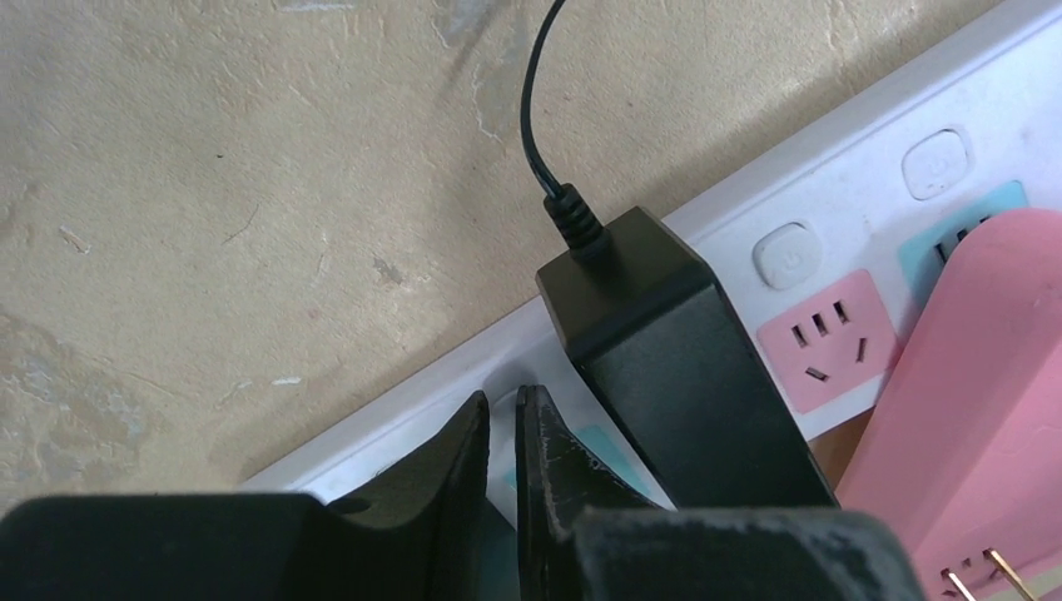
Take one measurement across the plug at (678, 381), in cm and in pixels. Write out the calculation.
Real size ≈ 2.7 cm
Endpoints: (613, 417), (750, 342)
Apparent size = sqrt((750 - 613)^2 + (417 - 342)^2) = 156 px
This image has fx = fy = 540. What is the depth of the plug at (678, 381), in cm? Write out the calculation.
Depth = focal length * real size / apparent size = 540 * 2.7 / 156 = 9.3 cm
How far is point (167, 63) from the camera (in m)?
0.143
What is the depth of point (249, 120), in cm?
14.9
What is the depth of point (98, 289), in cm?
16.5
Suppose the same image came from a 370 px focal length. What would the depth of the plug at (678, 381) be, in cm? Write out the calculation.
Depth = focal length * real size / apparent size = 370 * 2.7 / 156 = 6.4 cm
